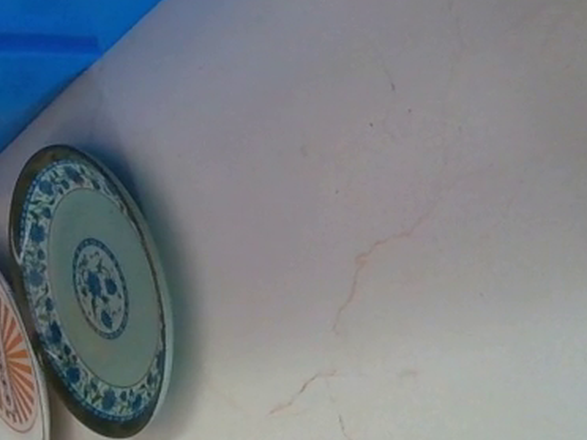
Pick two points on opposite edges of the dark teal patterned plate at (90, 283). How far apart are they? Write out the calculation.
Real size ≈ 14.7 cm
Edges: (49, 149), (136, 432)
Size in pixels = √((136 - 49)² + (432 - 149)²) = 296 px
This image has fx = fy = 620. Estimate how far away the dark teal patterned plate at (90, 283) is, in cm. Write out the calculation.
Distance = focal length × real size / size in pixels = 620 × 14.7 / 296 = 30.8 cm
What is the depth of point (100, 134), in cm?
30.0
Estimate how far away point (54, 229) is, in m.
0.346
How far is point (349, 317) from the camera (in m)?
0.212
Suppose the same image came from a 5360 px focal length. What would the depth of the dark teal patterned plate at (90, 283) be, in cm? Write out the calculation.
Distance = focal length × real size / size in pixels = 5360 × 14.7 / 296 = 266.2 cm
